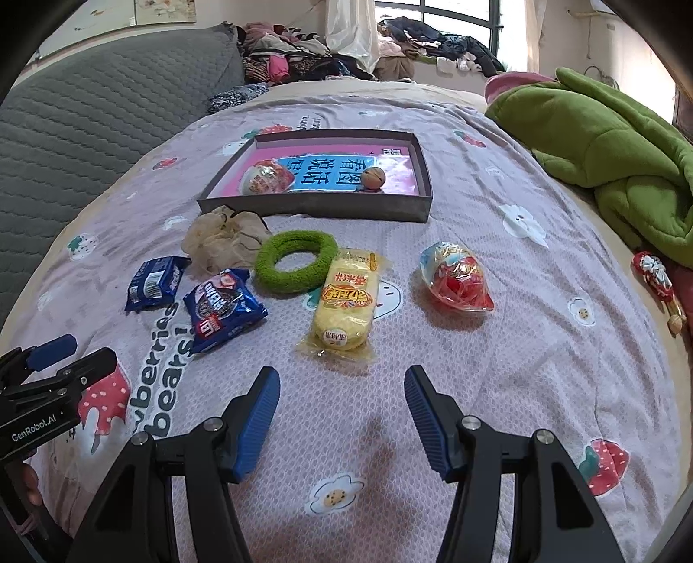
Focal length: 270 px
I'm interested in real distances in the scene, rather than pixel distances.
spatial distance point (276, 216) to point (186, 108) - 1066 millimetres
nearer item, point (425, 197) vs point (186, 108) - point (425, 197)
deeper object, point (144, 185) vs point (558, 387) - point (144, 185)
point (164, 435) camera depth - 141 millimetres
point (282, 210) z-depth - 303 millimetres
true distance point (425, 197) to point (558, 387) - 232 millimetres
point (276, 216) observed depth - 305 millimetres
